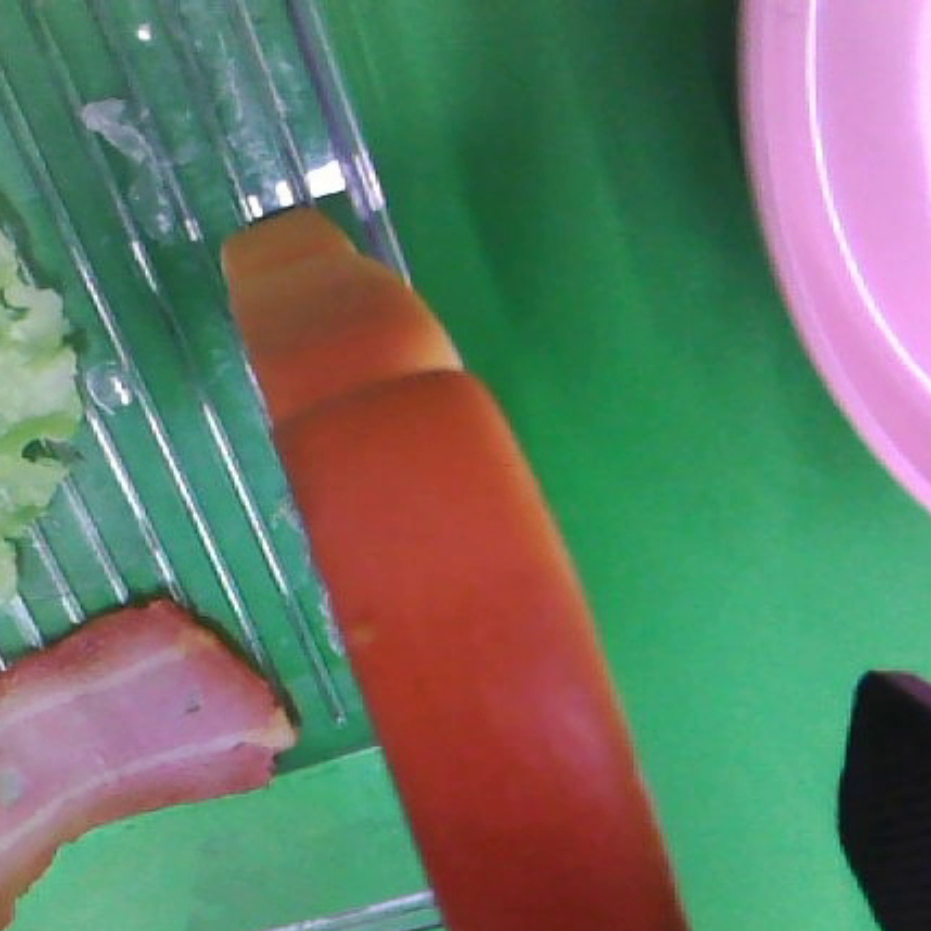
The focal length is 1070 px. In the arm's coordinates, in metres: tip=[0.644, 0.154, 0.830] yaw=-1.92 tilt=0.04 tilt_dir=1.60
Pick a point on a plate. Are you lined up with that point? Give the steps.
Plate: pixel (929, 135)
Where the gripper would land: (422, 451)
Offset right in the picture: about 0.083 m
Offset up in the picture: about 0.062 m
Picture right, in the arm's axes = (cos(yaw), sin(yaw)) = (cos(-1.92), sin(-1.92)) = (-0.342, -0.940)
Picture up, in the arm's axes = (-sin(yaw), cos(yaw)) = (0.940, -0.342)
Move = offset right * picture right + offset up * picture up = 0.083 * (-0.342, -0.940) + 0.062 * (0.940, -0.342) = (0.030, -0.099) m
Target = tip + move = (0.644, 0.154) + (0.030, -0.099) = (0.674, 0.055) m
Distance to move = sqrt(0.030^2 + (-0.099)^2) = 0.103 m
Lined up (within 0.02 m)? 0.103 >= 0.02, so no
